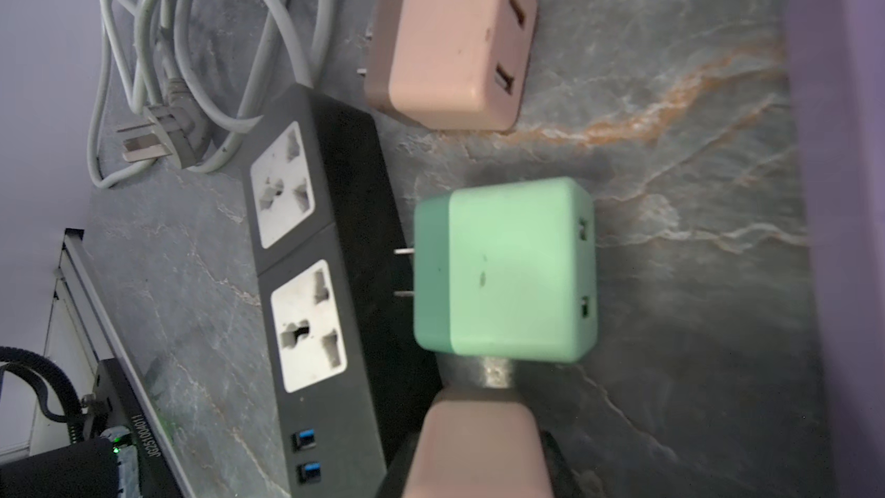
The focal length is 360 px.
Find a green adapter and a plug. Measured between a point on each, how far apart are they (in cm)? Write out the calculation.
Green adapter: pixel (503, 241), depth: about 8.6 cm
Plug: pixel (454, 21), depth: about 9.7 cm
Difference in the image plane: about 5.8 cm
Depth difference = 9.7 - 8.6 = 1.1 cm
Straight-line distance = sqrt(difference in the image plane^2 + depth difference^2) = sqrt(5.8^2 + 1.1^2) = 5.9 cm
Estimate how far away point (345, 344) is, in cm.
10.8
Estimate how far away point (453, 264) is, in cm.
9.2
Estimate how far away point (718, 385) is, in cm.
8.4
